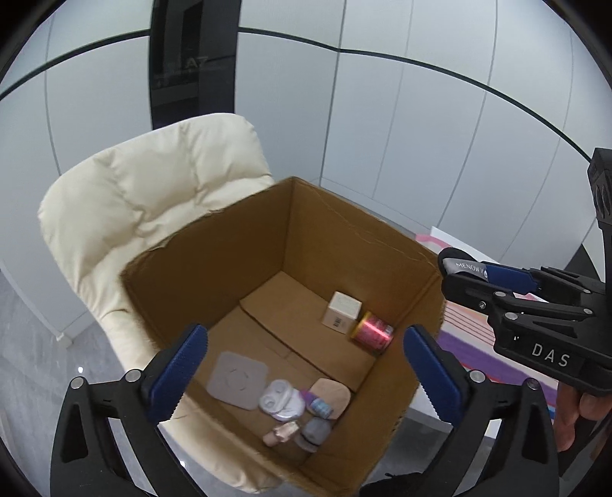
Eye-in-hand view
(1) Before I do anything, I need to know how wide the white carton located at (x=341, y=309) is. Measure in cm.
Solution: Looks like 5.4 centimeters.
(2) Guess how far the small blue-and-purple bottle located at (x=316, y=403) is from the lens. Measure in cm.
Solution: Maybe 29.1 centimeters.
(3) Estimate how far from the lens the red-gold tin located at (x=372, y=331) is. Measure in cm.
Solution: About 36.6 centimeters.
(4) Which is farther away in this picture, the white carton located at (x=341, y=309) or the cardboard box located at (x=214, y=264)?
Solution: The white carton, I'd say.
